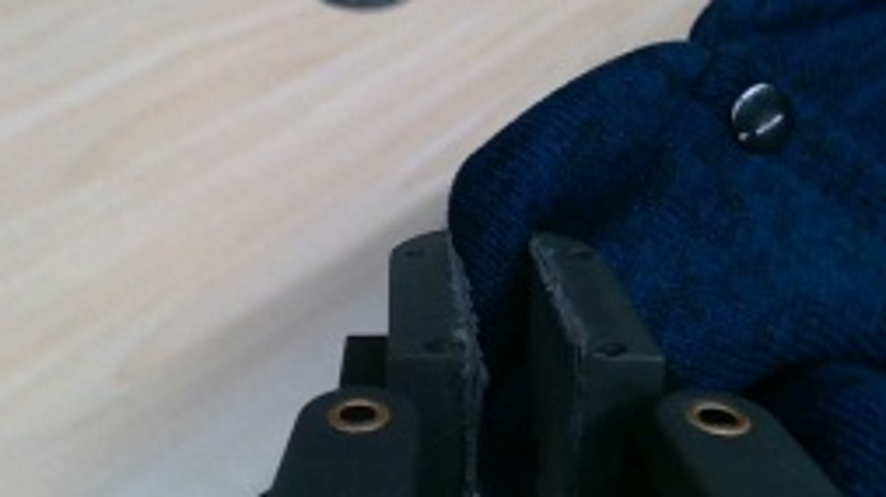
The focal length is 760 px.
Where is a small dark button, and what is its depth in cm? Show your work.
Pixel: (761, 110)
Opposite edges: (759, 85), (759, 152)
Apparent span = 152 − 85 = 67 px
True span ≈ 1.1 cm
Depth = focal length × true span / apparent span = 760 × 1.1 / 67 = 12.5 cm
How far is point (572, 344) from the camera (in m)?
0.077
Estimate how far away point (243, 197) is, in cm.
23.3
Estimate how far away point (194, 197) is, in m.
0.232
